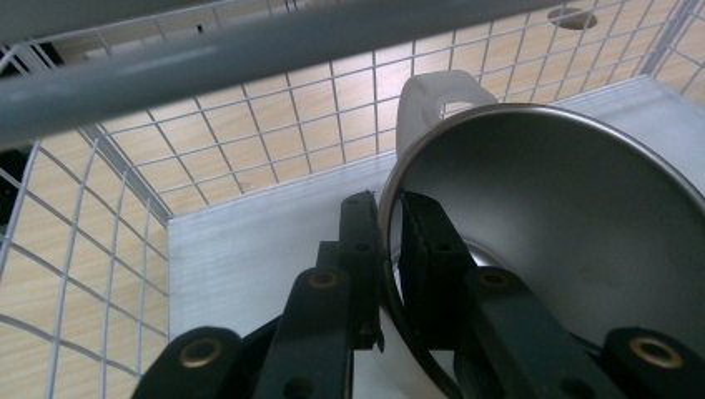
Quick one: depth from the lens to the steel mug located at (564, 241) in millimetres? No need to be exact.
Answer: 166
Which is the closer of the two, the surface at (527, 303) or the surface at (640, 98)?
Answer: surface at (527, 303)
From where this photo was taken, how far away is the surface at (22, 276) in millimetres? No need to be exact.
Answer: 243
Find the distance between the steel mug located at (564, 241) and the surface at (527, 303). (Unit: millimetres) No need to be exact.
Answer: 123
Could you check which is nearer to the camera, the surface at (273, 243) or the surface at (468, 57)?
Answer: surface at (273, 243)
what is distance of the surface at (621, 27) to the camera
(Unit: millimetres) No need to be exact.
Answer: 367
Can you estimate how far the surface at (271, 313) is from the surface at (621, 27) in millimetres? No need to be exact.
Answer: 433
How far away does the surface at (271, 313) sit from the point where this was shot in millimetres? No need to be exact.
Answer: 199
